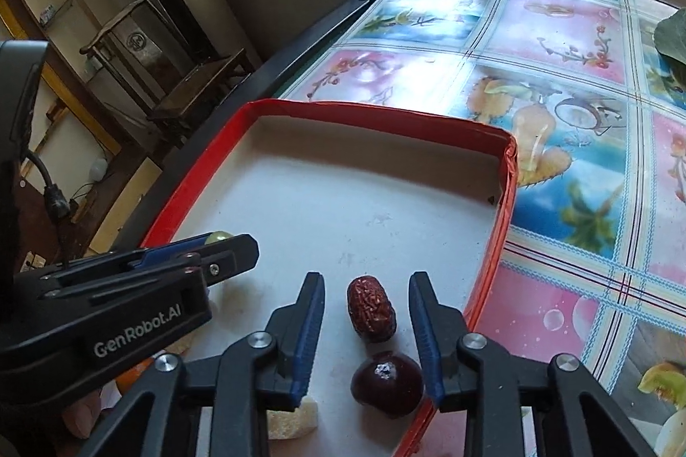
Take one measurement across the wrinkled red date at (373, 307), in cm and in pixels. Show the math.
Actual size ≈ 1.8 cm
Opposite edges: (350, 320), (389, 300)
Size in pixels = √((389 - 350)² + (320 - 300)²) = 44 px
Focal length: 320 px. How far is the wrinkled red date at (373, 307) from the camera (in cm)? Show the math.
Depth = focal length · actual size / size in pixels = 320 · 1.8 / 44 = 13.1 cm
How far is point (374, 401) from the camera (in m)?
0.101
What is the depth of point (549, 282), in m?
0.122
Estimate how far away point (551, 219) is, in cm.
13.8
